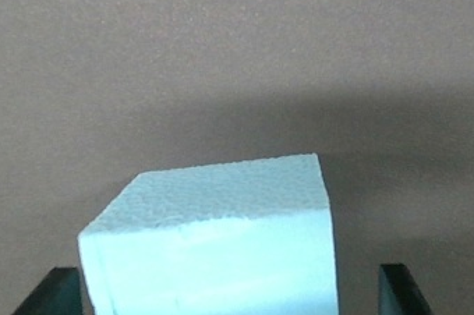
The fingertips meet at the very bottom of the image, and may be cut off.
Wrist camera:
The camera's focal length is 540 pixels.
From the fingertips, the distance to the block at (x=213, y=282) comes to 5.4 centimetres.
